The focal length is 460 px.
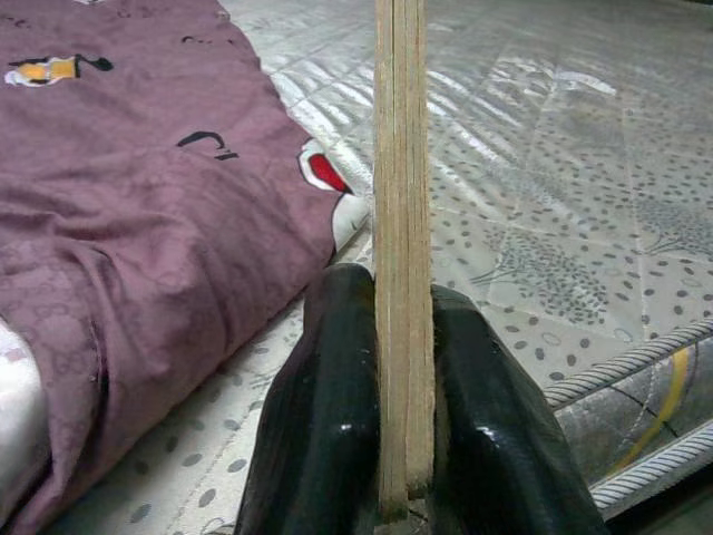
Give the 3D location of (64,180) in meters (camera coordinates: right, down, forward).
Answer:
(-0.167, -0.049, 0.255)

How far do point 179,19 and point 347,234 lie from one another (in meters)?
0.66

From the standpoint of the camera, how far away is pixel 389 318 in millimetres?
68

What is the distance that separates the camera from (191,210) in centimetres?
23.2

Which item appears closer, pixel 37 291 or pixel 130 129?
pixel 37 291

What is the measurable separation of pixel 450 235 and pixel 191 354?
21.3 cm

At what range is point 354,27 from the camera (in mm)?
877

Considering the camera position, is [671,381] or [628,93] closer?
[671,381]

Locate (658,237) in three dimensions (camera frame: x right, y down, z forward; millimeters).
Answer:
(234, -22, 350)

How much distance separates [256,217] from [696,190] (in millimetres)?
398

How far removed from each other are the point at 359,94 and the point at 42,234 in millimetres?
443

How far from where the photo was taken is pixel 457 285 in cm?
29.7

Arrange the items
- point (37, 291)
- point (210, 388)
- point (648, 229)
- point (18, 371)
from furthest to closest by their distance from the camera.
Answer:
1. point (648, 229)
2. point (210, 388)
3. point (37, 291)
4. point (18, 371)

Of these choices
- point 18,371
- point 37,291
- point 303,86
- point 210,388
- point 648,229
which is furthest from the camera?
point 303,86

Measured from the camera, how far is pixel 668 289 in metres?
0.30

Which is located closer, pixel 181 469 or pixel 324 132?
pixel 181 469

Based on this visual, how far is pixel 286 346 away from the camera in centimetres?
25.1

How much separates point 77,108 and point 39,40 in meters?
0.29

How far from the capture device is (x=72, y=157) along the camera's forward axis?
36.3 cm

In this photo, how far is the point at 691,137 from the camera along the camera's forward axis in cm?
50.5

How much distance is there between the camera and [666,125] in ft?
1.75

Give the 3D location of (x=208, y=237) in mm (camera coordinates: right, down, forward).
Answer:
(-73, -14, 220)

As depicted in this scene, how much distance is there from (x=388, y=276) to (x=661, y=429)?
273 mm
